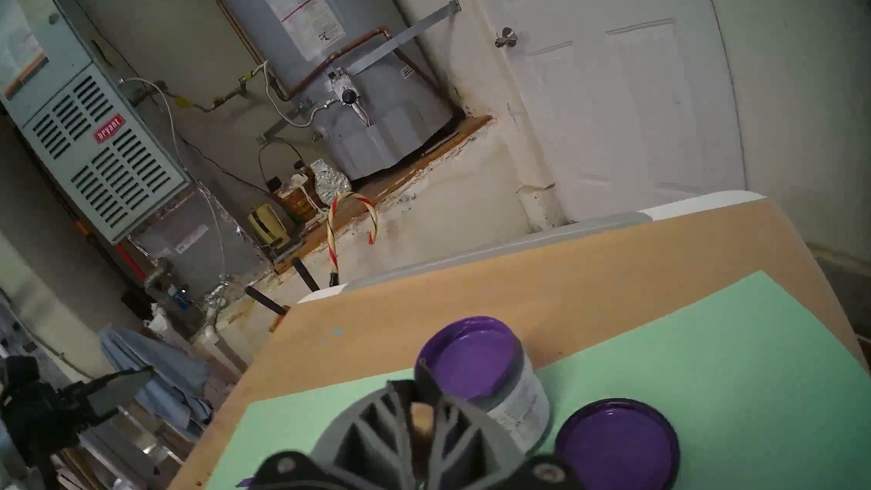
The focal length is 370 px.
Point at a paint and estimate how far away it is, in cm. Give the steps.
Pixel: (475, 358)
Edges: (439, 331), (549, 414)
Apparent size = sqrt((549 - 439)^2 + (414 - 331)^2) = 138 px
True size: about 9.2 cm
Distance from the camera = focal length * true size / apparent size = 370 * 9.2 / 138 = 24.7 cm
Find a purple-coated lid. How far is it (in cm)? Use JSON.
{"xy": [619, 446], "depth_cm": 21.0}
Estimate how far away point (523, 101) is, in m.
1.444
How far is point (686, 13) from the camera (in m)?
0.707
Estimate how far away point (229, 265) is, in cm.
151.1
